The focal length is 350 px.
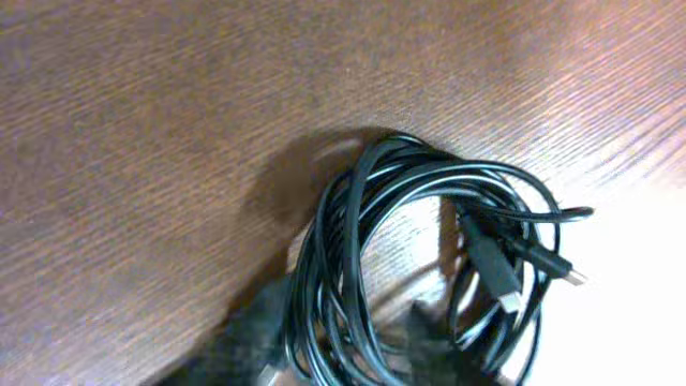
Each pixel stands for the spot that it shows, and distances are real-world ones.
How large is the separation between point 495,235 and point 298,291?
0.08 meters

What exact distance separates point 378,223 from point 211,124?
62 mm

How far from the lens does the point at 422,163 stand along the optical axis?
122mm

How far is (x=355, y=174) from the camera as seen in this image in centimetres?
10.7

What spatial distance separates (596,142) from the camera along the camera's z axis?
16.4 centimetres

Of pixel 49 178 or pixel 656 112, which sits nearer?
pixel 49 178

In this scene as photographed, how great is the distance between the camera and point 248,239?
0.12 meters

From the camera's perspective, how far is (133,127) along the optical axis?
4.13 inches

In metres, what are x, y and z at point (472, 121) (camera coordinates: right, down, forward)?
(0.052, -0.029, 0.142)

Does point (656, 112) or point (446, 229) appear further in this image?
point (656, 112)

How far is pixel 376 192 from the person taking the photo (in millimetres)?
113

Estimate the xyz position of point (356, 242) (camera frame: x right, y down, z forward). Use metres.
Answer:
(0.003, 0.014, 0.098)

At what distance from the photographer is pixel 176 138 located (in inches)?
4.28

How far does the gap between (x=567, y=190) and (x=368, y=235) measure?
0.360 feet

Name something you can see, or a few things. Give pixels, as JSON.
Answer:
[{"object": "cables", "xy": [333, 267]}]

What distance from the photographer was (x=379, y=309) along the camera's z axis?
13.6 centimetres

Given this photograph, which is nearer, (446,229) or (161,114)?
(161,114)

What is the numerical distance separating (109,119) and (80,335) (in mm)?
66
